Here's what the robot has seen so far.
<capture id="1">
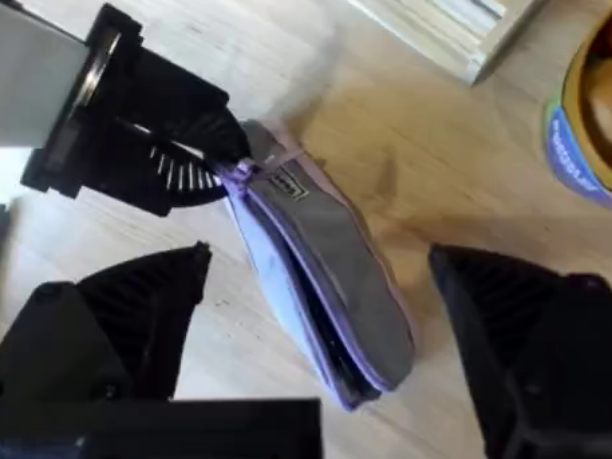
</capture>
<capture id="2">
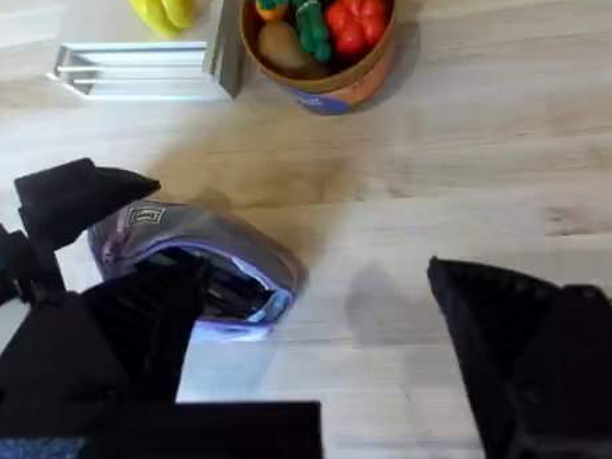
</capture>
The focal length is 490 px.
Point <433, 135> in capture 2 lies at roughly 0.471 metres from the camera.
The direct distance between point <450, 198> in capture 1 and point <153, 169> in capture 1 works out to 0.223 metres.
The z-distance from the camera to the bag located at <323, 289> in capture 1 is 0.299 metres.
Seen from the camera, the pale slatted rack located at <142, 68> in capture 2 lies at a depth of 0.527 metres.
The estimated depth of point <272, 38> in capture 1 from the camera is 0.412 metres.
